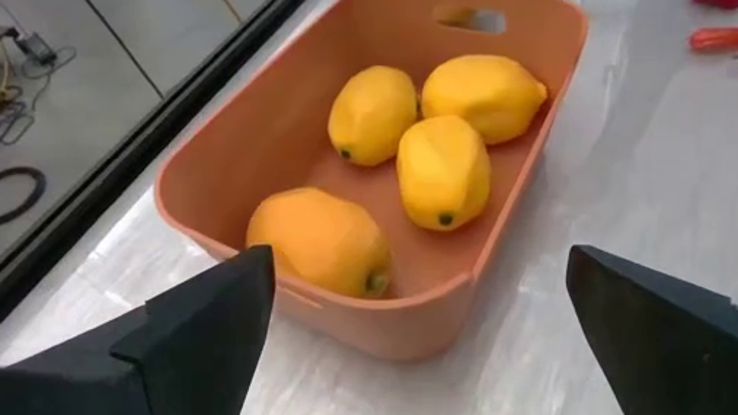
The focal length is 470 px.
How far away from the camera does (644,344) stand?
81 millimetres

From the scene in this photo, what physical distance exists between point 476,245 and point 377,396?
0.295ft

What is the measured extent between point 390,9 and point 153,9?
111.18 inches

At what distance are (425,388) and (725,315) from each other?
0.154 metres

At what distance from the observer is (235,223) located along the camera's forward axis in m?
0.247

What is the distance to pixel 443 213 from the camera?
0.224 m

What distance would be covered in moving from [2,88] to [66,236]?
263.0 cm

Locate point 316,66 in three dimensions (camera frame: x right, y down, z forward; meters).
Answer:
(-0.031, -0.084, 0.278)

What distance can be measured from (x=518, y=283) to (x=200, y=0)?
283.3 cm

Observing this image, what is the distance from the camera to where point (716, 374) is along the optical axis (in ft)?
0.215

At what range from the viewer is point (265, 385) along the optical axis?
0.729ft

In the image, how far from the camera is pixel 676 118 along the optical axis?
0.911 feet

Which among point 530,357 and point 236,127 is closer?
point 530,357

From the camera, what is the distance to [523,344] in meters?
0.211

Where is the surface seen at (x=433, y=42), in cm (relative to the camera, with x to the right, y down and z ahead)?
(4.1, -10.5, 29.6)

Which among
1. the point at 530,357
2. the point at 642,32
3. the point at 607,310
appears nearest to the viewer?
the point at 607,310

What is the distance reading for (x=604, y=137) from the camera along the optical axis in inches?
11.00

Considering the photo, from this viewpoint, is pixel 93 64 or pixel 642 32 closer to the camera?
pixel 642 32

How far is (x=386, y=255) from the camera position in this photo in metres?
0.214

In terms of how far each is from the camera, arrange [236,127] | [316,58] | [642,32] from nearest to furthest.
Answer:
[236,127]
[316,58]
[642,32]

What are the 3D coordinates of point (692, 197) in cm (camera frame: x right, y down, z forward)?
(17.0, -0.5, 24.1)

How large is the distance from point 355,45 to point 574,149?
0.150 metres

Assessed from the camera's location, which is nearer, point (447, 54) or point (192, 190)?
point (192, 190)
